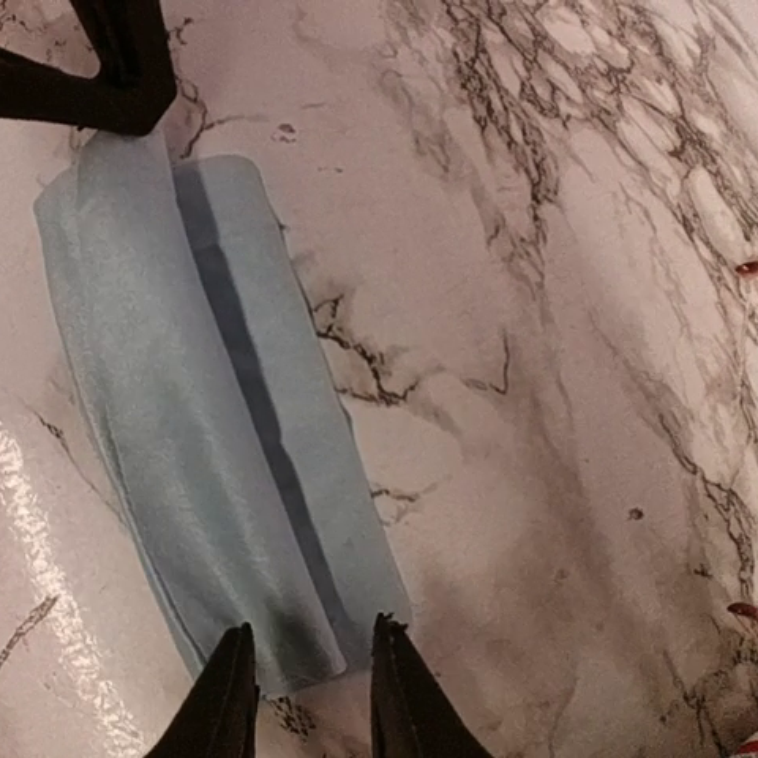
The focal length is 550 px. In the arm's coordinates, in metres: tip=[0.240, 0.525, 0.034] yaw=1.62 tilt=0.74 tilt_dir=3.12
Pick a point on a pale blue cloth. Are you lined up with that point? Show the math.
Pale blue cloth: pixel (220, 425)
Where the gripper would land, going straight down: (308, 636)
Offset right in the image ≈ -0.019 m
Offset up in the image ≈ 0.046 m
Image right, in the arm's axes = (cos(yaw), sin(yaw)) = (cos(1.62), sin(1.62)) = (-0.049, 0.999)
Image up, in the arm's axes = (-sin(yaw), cos(yaw)) = (-0.999, -0.049)
Move = offset right · image right + offset up · image up = -0.019 · (-0.049, 0.999) + 0.046 · (-0.999, -0.049) = (-0.045, -0.021) m
New position = tip + move = (0.240, 0.525) + (-0.045, -0.021) = (0.195, 0.504) m
Length of the move = √((-0.045)² + (-0.021)²) = 0.050 m
Lined up (within 0.02 m)? 0.050 ≥ 0.02, so no
